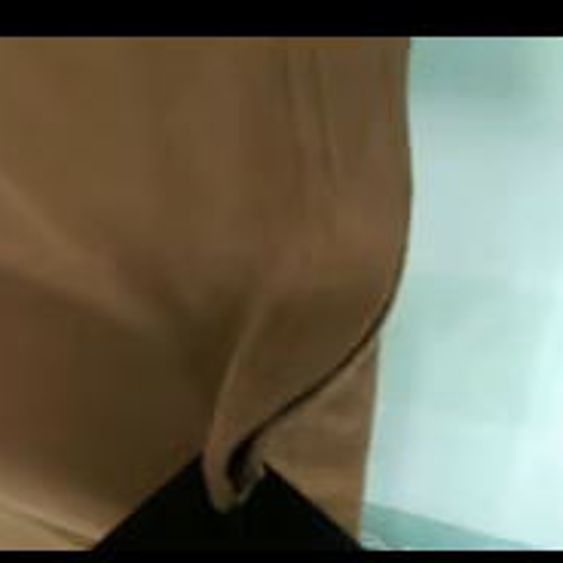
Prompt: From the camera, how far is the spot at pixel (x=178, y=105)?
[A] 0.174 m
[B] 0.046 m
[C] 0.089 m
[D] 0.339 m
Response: A

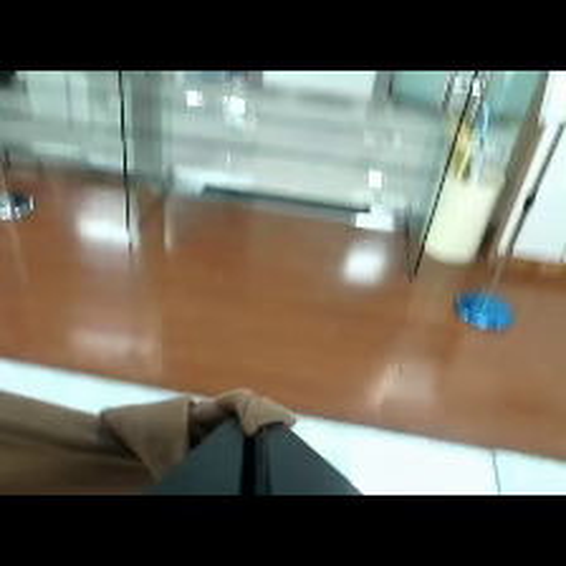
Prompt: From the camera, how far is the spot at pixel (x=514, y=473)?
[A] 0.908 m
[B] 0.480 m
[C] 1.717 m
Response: A

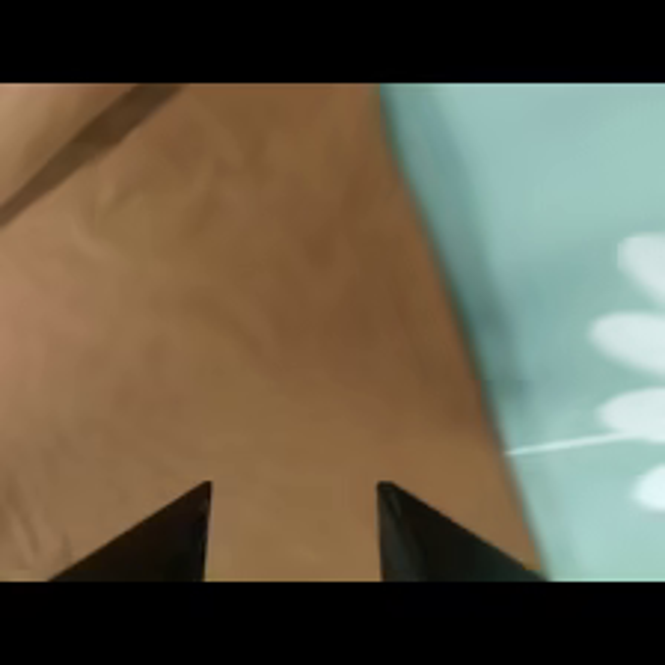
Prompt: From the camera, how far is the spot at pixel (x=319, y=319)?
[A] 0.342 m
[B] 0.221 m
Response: B

